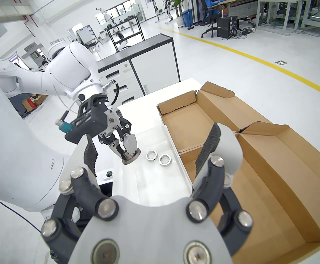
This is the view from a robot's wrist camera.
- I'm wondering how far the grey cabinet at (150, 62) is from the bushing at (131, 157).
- 90.5cm.
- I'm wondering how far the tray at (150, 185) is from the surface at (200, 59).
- 290.5cm.
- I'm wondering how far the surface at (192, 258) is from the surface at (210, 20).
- 475.4cm.
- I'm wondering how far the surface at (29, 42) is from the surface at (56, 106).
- 456.0cm.
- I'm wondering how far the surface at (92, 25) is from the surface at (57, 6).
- 153.0cm.
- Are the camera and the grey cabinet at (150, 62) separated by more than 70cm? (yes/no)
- Yes.
